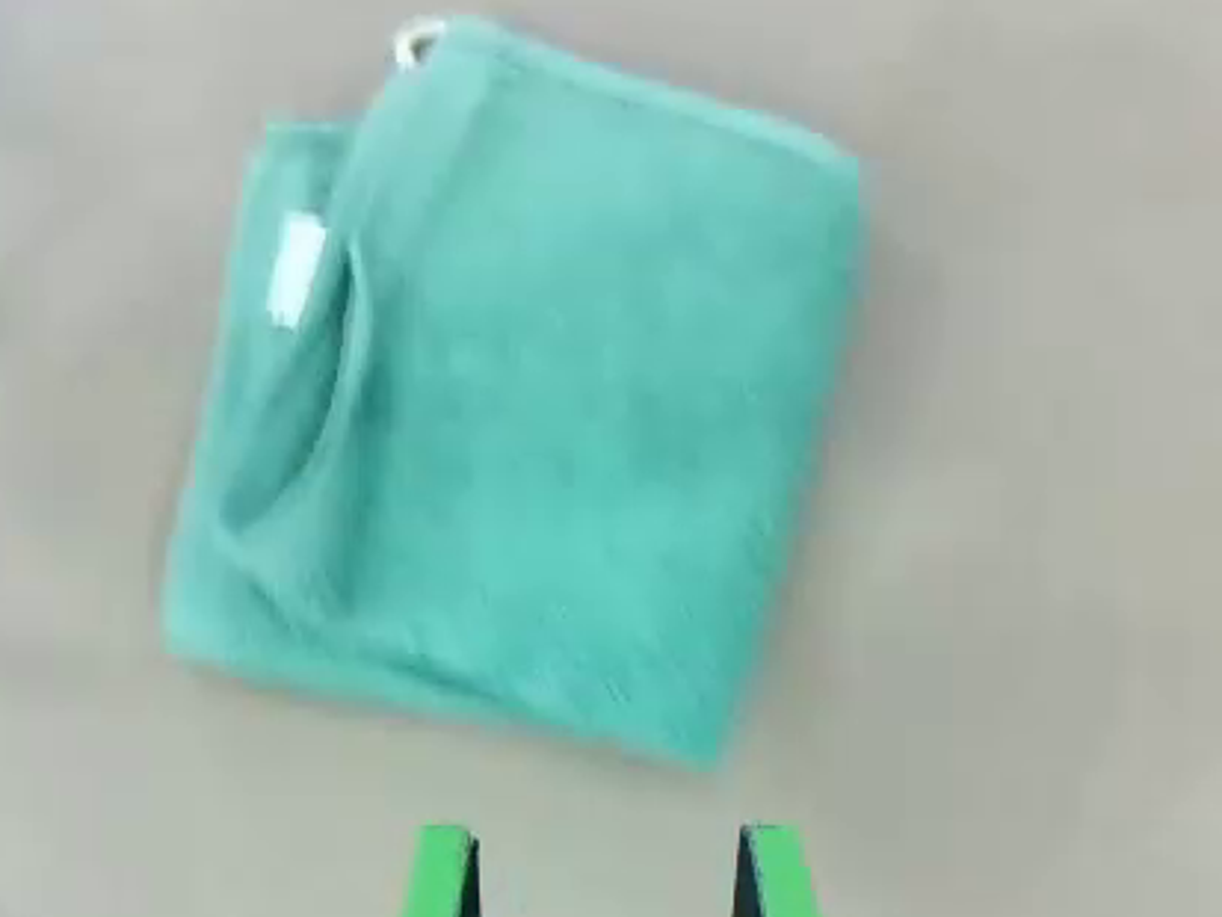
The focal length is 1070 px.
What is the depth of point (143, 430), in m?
0.33
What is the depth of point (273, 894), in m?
0.35
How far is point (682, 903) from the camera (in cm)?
33.5
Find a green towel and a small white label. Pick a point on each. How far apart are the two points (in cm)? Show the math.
Green towel: at (510, 421), depth ~ 29.7 cm
Small white label: at (300, 244), depth ~ 30.7 cm
Difference in the image plane ~ 8.8 cm
Depth difference = 30.7 - 29.7 = 1.0 cm
Total distance = sqrt(difference in the image plane**2 + depth difference**2) = sqrt(8.8**2 + 1.0**2) = 8.9 cm
